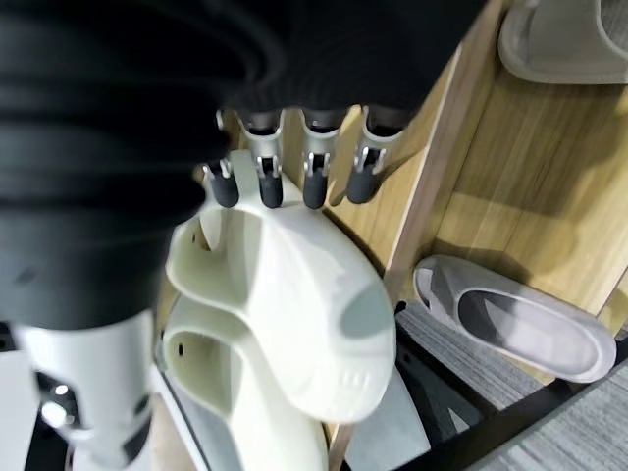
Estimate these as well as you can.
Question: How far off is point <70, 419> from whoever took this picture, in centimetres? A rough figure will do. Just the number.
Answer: 7

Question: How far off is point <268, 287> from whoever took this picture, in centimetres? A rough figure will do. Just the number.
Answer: 17

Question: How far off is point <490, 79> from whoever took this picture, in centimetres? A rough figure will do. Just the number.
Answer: 39

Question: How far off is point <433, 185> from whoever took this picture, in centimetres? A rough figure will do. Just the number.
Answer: 12

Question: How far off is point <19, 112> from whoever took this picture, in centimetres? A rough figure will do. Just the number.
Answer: 4

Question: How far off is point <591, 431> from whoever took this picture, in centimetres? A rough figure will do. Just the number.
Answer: 59

